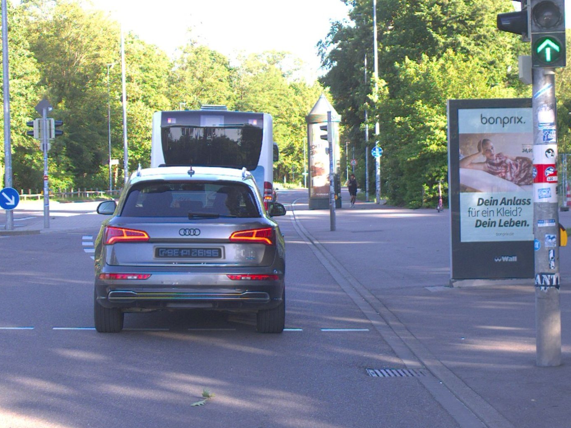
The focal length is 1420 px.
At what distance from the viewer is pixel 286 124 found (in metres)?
28.7

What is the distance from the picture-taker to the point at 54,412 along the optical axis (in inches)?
367

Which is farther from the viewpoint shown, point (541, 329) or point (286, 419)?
point (541, 329)

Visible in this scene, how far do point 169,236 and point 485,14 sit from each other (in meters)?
63.9

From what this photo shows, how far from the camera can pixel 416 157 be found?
6142cm

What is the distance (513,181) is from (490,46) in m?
57.9

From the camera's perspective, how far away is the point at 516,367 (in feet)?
38.1

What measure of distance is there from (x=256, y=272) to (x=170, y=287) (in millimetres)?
801

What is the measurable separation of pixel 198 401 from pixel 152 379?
1.11 metres

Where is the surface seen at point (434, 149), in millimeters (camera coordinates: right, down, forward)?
(6339, -2747, 60725)

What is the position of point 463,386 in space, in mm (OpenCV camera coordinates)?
(1348, 1300, 10833)

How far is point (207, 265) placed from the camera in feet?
42.4

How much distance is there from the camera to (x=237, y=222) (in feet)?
42.3

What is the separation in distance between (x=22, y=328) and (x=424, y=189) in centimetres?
4837

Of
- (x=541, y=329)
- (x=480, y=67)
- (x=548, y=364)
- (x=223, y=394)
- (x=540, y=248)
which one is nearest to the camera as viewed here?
(x=223, y=394)

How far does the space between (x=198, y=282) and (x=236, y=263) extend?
0.39 meters

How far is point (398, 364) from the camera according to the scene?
12282mm

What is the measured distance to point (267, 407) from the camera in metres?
9.81

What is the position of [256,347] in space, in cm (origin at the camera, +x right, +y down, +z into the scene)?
(-27, 123, 1314)

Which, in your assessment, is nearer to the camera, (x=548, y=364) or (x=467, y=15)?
(x=548, y=364)

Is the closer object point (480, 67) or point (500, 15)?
point (480, 67)

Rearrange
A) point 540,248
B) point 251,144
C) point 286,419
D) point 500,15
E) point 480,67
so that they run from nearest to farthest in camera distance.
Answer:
point 286,419
point 540,248
point 251,144
point 480,67
point 500,15

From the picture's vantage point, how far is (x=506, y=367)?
1163cm
